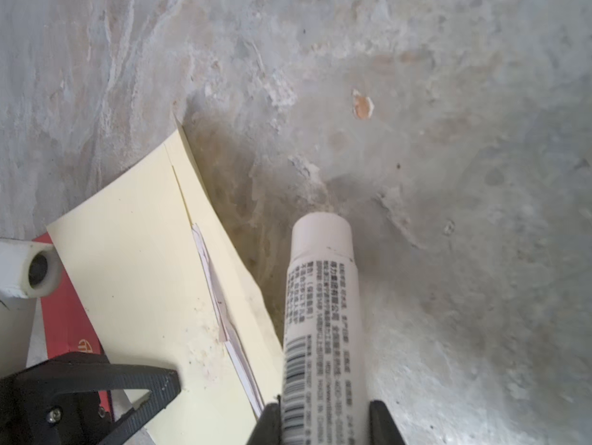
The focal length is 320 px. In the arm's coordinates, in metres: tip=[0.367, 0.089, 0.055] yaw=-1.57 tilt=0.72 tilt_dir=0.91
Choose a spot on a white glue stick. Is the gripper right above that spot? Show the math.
White glue stick: pixel (322, 316)
Where the gripper would land: (374, 365)
Offset right in the picture: about 0.002 m
Offset up in the picture: about 0.029 m
Picture right, in the arm's axes = (cos(yaw), sin(yaw)) = (cos(-1.57), sin(-1.57)) = (0.001, -1.000)
Picture up, in the arm's axes = (-sin(yaw), cos(yaw)) = (1.000, 0.001)
Move = offset right * picture right + offset up * picture up = 0.002 * (0.001, -1.000) + 0.029 * (1.000, 0.001) = (0.029, -0.002) m
New position = tip + move = (0.367, 0.089) + (0.029, -0.002) = (0.396, 0.087) m
Distance to move = sqrt(0.029^2 + (-0.002)^2) = 0.029 m
Lined up (within 0.02 m)? 0.029 >= 0.02, so no
